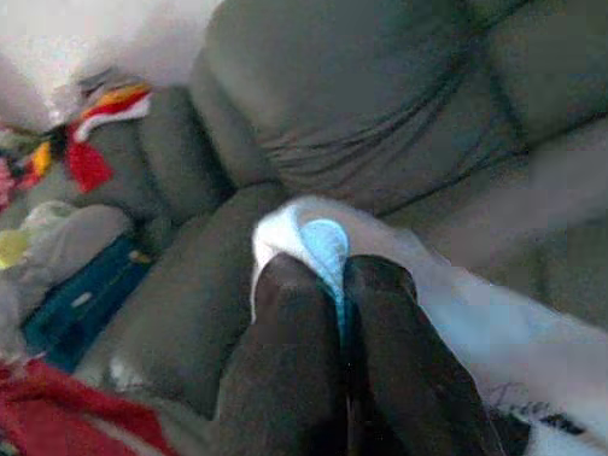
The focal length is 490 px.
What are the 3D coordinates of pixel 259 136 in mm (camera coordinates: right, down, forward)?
(-95, -194, 1049)

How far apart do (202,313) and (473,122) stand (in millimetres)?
592

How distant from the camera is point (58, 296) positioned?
106.7 centimetres

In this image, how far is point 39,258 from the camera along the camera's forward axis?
110.2cm

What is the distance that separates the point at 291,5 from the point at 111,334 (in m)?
0.71

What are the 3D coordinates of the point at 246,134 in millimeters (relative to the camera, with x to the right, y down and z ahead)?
(-129, -208, 1096)

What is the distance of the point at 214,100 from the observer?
1.12m

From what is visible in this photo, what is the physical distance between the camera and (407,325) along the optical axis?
7.0 centimetres

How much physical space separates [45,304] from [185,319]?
1.324 feet

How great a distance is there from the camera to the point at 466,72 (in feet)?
2.94

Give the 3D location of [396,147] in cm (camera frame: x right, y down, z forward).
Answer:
(16.9, -14.7, 90.6)

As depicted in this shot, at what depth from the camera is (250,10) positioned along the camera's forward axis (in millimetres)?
947

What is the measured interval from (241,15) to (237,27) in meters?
0.02

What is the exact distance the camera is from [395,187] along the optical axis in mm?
900

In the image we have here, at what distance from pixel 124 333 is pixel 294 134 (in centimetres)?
50.7

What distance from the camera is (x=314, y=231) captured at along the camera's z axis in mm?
92

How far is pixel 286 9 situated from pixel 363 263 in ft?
3.03

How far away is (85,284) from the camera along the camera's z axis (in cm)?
111.7
